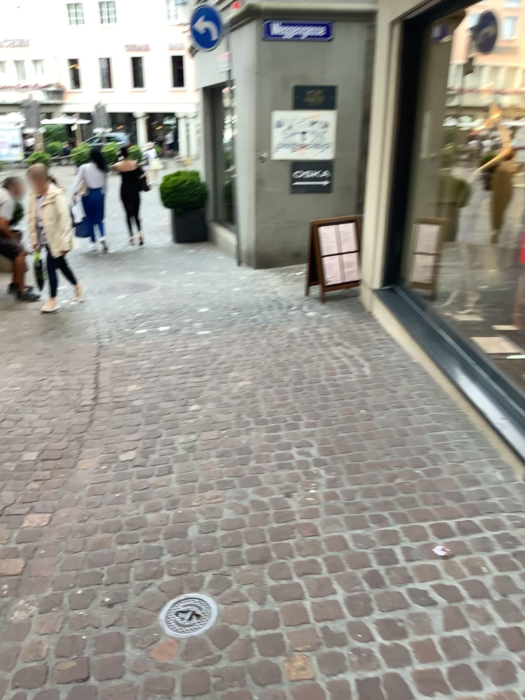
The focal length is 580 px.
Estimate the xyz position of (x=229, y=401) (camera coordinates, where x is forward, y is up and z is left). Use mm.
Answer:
(3756, -385, 204)

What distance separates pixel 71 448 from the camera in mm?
3205

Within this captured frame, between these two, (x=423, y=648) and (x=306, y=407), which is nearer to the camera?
(x=423, y=648)

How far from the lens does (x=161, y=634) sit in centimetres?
193

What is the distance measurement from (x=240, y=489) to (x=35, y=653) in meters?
1.14

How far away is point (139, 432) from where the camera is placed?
338cm

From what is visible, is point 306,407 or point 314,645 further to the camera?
point 306,407

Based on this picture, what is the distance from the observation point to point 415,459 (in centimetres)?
295

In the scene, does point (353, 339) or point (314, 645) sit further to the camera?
point (353, 339)

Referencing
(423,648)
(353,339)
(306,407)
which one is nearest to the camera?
(423,648)

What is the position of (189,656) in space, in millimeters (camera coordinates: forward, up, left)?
(1842, -993, 230)

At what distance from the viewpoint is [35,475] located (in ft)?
9.61

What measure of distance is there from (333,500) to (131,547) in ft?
2.97

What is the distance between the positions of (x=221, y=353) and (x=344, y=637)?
9.79ft

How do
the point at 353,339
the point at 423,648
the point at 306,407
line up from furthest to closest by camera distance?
the point at 353,339 → the point at 306,407 → the point at 423,648

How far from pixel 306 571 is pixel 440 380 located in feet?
6.68

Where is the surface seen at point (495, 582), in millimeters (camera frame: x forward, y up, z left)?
(2104, -867, -844)

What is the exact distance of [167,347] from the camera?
486 cm

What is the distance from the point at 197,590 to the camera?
212 cm

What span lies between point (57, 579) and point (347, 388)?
2.23 m

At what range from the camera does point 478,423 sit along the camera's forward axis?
10.7 ft

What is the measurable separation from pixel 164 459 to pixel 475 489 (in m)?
1.55

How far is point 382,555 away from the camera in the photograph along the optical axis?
2.26 metres
